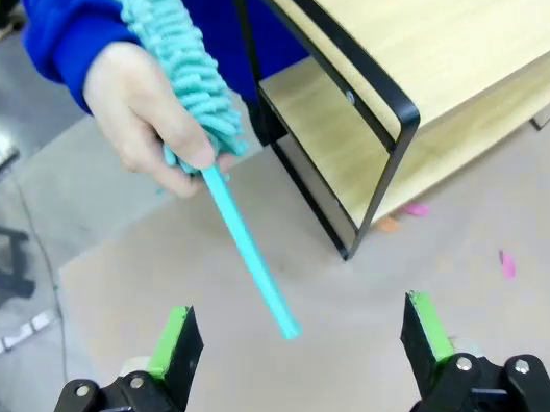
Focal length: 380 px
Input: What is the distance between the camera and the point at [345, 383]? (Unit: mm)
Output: I'd estimate 447 mm.
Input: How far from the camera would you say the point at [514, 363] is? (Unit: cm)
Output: I'd estimate 9.2 cm.
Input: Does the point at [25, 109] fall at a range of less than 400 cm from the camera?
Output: Yes.
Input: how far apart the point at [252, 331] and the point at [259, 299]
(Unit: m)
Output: roughly 0.044 m
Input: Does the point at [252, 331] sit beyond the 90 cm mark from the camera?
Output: No.
